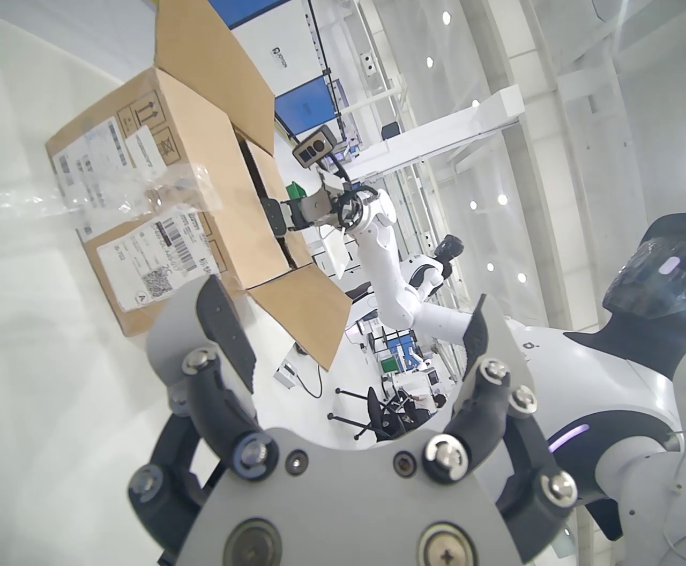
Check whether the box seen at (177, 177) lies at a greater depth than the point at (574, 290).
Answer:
No
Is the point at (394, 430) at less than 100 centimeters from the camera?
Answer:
No
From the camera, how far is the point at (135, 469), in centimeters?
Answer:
24 centimeters
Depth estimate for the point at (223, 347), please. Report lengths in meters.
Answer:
0.09 meters
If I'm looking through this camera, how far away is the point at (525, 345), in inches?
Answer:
17 inches
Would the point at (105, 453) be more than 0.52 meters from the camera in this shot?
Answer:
No
